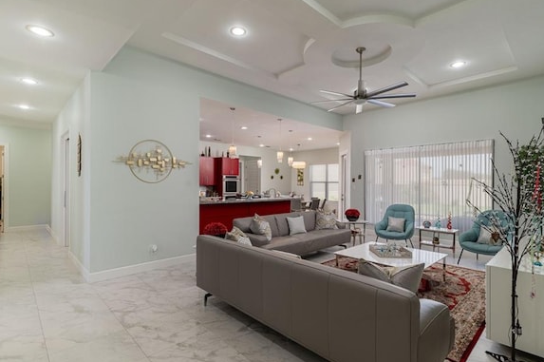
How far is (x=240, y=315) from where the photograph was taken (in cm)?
296

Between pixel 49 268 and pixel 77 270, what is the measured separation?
0.53m

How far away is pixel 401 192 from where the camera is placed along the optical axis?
692 centimetres

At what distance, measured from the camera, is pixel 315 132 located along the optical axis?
823 centimetres

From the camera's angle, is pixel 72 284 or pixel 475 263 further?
pixel 475 263

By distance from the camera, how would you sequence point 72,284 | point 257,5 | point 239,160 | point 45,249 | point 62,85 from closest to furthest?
point 257,5, point 72,284, point 62,85, point 45,249, point 239,160

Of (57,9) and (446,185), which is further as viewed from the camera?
(446,185)

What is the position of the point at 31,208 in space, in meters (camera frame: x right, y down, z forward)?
(-6.34, 0.73, 7.89)

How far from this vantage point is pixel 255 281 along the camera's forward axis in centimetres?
252

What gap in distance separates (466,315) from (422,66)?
3.77m

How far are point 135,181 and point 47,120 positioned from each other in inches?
179

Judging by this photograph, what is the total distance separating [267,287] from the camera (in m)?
2.41

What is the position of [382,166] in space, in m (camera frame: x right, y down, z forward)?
(2.71, -0.35, 7.28)

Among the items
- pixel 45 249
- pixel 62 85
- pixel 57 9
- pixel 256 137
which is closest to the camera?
pixel 57 9

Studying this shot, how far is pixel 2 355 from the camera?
2291mm

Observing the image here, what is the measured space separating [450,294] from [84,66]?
5292 millimetres

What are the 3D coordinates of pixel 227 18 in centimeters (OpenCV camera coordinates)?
(-52, -189, 345)

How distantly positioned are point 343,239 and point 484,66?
3.74m

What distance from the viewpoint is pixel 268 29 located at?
3693 millimetres

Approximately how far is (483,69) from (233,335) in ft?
18.3

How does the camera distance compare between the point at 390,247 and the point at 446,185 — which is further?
the point at 446,185

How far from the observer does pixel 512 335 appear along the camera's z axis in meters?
2.15

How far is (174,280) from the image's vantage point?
3.97m
